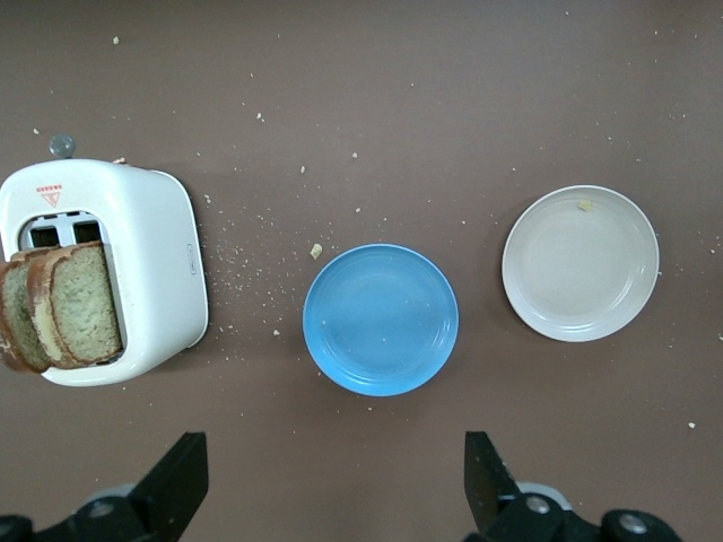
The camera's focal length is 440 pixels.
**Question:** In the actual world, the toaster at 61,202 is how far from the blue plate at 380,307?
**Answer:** Around 36.3 centimetres

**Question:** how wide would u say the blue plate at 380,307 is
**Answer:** Around 19.6 centimetres

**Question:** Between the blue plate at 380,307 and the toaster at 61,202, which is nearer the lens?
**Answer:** The toaster

